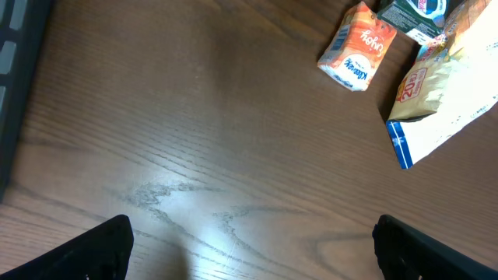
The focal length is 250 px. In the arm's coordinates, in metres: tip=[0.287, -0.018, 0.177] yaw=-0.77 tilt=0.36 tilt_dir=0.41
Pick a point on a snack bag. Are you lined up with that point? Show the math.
Snack bag: pixel (350, 61)
Going straight down, the gripper lands at: (225, 151)
Error right in the image: about 0.121 m
Error up in the image: about 0.094 m
Image right, in the arm's axes = (cos(yaw), sin(yaw)) = (cos(-0.77), sin(-0.77)) = (0.718, -0.696)
Image up, in the arm's axes = (-sin(yaw), cos(yaw)) = (0.696, 0.718)
Move = error right * image right + error up * image up = 0.121 * (0.718, -0.696) + 0.094 * (0.696, 0.718) = (0.152, -0.017) m
Goal = tip + move = (0.287, -0.018) + (0.152, -0.017) = (0.439, -0.035) m
Length of the move = sqrt(0.152^2 + (-0.017)^2) = 0.153 m
Lined up (within 0.02 m)? 0.153 >= 0.02, so no
